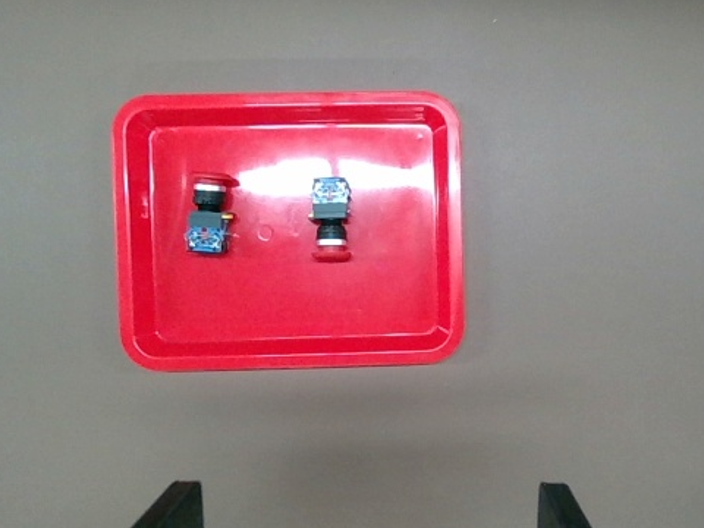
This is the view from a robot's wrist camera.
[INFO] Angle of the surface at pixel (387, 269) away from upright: 90°
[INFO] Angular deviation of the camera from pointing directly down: 3°
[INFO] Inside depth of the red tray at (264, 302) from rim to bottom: 29 mm
